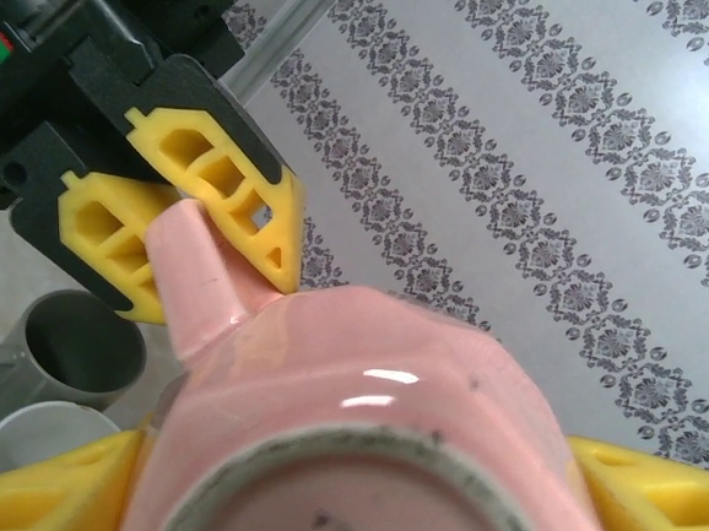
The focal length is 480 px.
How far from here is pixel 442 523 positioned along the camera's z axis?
0.208 feet

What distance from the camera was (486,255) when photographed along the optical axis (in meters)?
0.593

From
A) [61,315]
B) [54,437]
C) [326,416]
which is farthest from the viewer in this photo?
[61,315]

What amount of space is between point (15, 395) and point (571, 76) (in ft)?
2.003

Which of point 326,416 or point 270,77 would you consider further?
point 270,77

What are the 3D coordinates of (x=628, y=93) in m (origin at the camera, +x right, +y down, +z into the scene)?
(0.298, -0.187, 0.533)

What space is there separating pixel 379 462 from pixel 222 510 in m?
0.022

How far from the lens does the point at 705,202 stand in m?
0.489

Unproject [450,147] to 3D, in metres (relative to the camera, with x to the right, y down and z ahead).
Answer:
(0.124, -0.152, 0.630)

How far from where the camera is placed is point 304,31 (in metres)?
0.763

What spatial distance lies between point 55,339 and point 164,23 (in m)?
0.277

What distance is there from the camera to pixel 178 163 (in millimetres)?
124

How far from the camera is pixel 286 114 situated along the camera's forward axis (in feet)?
2.531

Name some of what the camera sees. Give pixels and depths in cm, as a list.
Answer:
- pink mug (367,399): 6.2 cm

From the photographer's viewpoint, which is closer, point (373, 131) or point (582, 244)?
point (582, 244)

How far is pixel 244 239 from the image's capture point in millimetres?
131

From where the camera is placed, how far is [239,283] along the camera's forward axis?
11.9 centimetres

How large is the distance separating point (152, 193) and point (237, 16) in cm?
67.4
